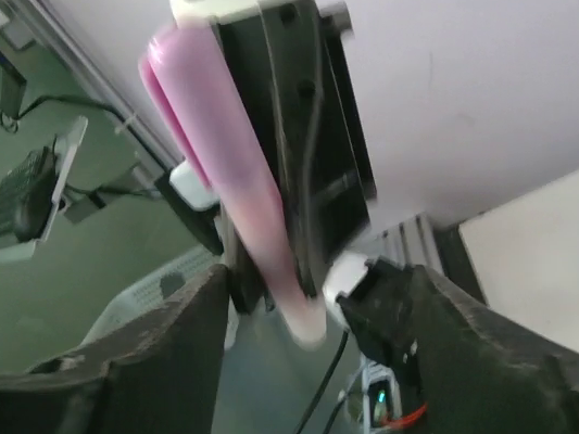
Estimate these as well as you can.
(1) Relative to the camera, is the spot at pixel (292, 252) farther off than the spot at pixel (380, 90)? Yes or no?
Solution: no
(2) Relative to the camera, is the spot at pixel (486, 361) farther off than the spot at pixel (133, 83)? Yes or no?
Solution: no
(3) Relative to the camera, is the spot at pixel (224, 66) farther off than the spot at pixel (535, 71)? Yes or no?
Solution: no
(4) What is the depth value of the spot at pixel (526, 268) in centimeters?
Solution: 54 cm
